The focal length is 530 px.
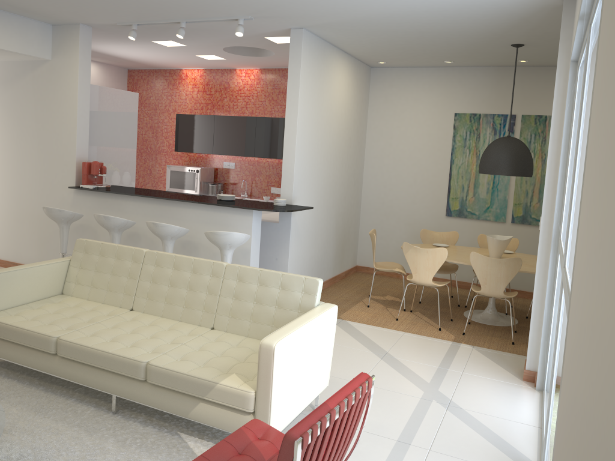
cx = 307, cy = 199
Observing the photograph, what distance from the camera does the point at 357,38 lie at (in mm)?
6283

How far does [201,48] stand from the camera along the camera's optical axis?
297 inches

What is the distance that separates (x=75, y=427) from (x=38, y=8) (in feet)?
15.0

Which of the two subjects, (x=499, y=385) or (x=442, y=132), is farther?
(x=442, y=132)

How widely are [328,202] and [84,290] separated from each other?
3.42m

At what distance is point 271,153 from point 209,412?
5771 millimetres

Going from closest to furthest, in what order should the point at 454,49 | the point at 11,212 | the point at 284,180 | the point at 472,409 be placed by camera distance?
1. the point at 472,409
2. the point at 284,180
3. the point at 454,49
4. the point at 11,212

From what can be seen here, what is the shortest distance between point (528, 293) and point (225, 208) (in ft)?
14.6

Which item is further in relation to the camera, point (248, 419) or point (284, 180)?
point (284, 180)

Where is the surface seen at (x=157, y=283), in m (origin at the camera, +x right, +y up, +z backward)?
(-1.21, -0.67, -4.27)

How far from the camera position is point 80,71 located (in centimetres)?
652

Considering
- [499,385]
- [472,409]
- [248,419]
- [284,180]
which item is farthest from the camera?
[284,180]

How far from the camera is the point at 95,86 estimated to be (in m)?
6.96

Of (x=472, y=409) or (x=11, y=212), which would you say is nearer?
(x=472, y=409)

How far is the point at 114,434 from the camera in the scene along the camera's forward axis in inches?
129

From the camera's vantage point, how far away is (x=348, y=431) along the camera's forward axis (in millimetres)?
2370

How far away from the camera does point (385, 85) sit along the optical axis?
8.09m

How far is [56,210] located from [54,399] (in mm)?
2871

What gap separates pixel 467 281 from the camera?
7732 mm

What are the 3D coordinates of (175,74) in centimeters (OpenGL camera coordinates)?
(-240, 227, -969)

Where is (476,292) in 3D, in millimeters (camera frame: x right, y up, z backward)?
(1785, -982, -5615)

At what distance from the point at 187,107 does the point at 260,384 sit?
24.3 feet

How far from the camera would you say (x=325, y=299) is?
6.67m
